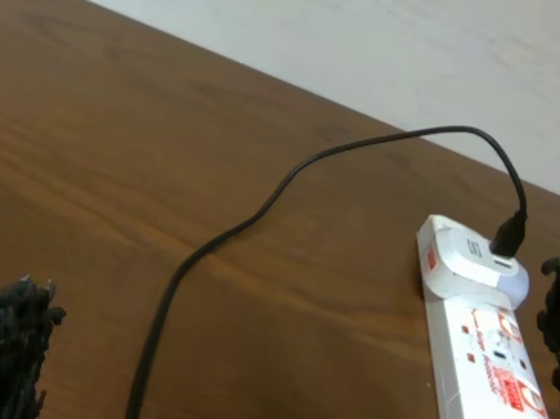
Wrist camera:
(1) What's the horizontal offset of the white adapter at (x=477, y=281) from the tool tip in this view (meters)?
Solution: Around 0.129 m to the right.
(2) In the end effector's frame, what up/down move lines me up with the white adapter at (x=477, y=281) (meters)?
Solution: It's 0.154 m down in the gripper's frame.
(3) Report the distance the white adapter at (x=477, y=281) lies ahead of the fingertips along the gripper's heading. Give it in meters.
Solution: Close to 0.194 m.
